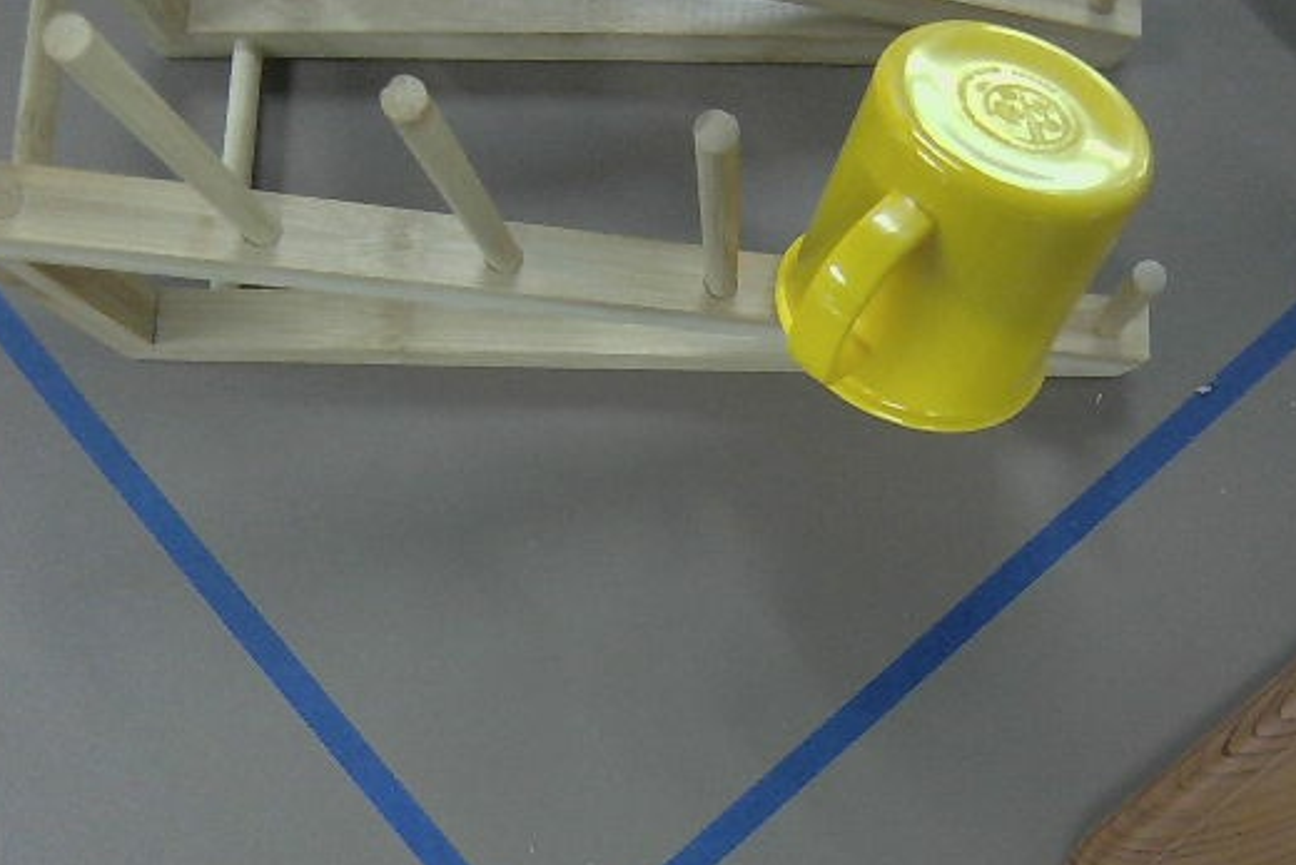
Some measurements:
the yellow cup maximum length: 9.3 centimeters
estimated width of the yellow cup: 6.3 centimeters
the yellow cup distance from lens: 23.9 centimeters
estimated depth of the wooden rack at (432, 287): 28.9 centimeters
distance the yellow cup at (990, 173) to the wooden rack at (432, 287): 13.8 centimeters
